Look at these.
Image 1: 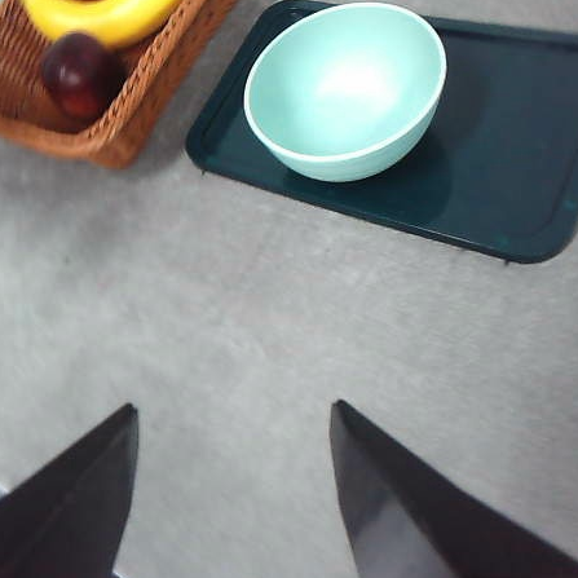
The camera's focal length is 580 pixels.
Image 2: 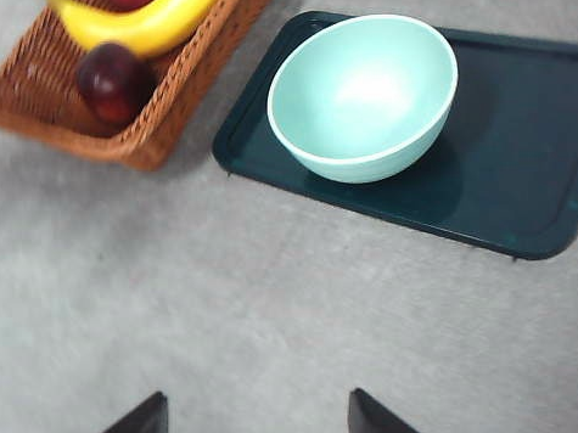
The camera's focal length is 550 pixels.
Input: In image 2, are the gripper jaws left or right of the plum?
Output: Right
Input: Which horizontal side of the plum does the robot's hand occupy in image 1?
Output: Right
